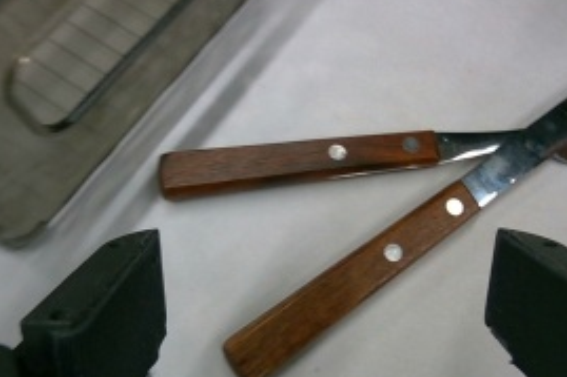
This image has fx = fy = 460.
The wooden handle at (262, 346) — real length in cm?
9.7 cm
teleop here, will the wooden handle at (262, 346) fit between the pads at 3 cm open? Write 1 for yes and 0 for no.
1
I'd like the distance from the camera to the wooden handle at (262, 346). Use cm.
13.9 cm
